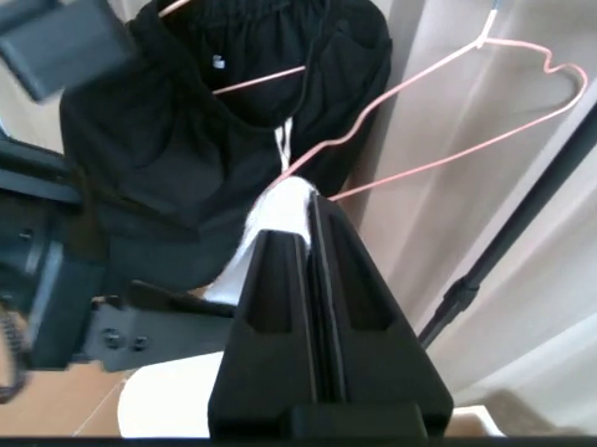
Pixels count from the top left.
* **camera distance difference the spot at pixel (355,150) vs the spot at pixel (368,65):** 108 mm
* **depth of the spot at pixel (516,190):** 680 mm
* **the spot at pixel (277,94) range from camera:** 589 mm
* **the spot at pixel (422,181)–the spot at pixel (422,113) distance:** 159 mm
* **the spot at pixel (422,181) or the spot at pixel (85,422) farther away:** The spot at pixel (85,422)
